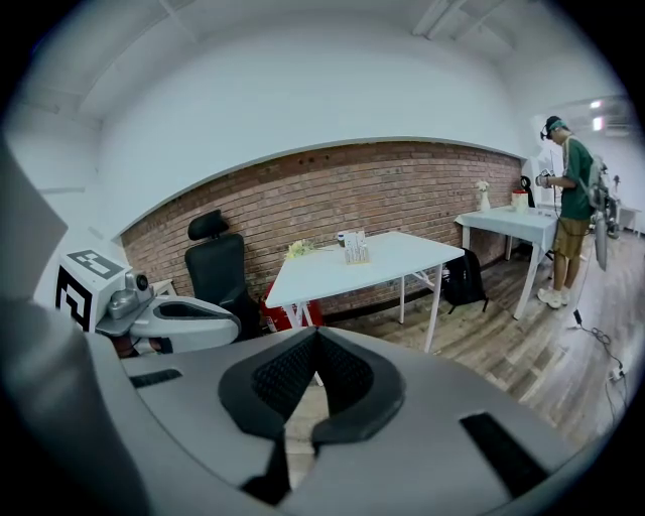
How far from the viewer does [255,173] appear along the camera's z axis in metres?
0.983

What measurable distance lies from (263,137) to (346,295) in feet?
4.421

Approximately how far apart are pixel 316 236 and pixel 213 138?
1.043 meters

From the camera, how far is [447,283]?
1.211 meters

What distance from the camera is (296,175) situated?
1010 millimetres

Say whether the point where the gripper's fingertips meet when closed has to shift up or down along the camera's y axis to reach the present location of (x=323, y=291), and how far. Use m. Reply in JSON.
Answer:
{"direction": "down", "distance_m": 0.063}

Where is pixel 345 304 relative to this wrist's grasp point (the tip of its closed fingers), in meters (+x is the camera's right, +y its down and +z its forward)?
(0.218, 0.393, 1.203)

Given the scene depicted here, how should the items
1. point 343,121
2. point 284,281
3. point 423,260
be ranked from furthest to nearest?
1. point 343,121
2. point 284,281
3. point 423,260

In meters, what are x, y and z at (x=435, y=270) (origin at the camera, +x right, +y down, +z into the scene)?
(0.554, 0.077, 0.635)

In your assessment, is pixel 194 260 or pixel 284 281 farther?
pixel 194 260

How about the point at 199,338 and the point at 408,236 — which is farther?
the point at 408,236

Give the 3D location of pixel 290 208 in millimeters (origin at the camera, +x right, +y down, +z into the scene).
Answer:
(-223, -339, 1067)

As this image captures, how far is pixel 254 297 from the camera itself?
1.233m

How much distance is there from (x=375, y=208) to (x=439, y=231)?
691 millimetres

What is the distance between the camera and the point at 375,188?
41.81 inches

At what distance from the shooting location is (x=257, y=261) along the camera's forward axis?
1.153 metres

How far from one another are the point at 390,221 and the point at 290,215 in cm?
77.2

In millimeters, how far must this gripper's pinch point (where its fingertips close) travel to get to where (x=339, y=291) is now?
370

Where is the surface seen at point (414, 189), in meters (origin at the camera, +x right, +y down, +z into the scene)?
(0.761, -0.530, 1.076)

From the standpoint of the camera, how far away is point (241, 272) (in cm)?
94.7

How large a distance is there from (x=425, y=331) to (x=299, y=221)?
1290mm

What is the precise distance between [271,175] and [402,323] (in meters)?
1.551

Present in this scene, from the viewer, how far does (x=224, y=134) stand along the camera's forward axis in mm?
768

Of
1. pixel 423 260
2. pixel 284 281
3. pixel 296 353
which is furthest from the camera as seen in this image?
pixel 284 281

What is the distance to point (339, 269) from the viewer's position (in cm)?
61.3

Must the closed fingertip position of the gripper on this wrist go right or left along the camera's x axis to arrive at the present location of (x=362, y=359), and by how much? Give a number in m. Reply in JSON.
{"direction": "right", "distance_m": 0.027}

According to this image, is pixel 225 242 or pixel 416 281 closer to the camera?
pixel 225 242
